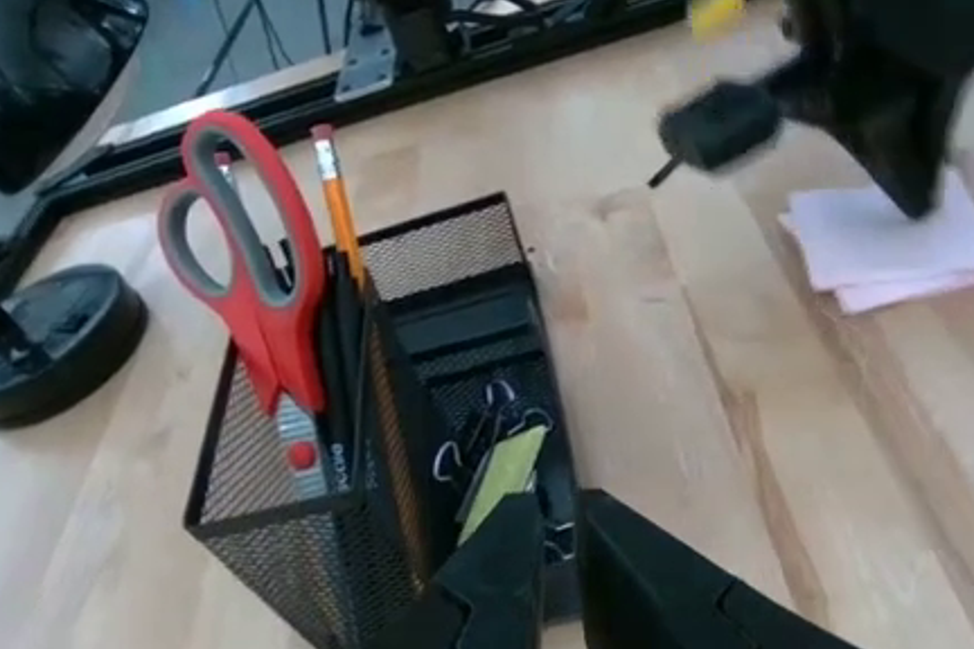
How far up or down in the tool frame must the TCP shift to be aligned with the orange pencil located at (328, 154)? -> Up 4.5 cm
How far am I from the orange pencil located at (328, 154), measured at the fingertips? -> 18.7 cm
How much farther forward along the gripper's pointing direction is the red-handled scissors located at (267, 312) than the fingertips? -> 13.0 cm
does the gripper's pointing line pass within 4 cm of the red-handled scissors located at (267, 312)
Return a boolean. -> False
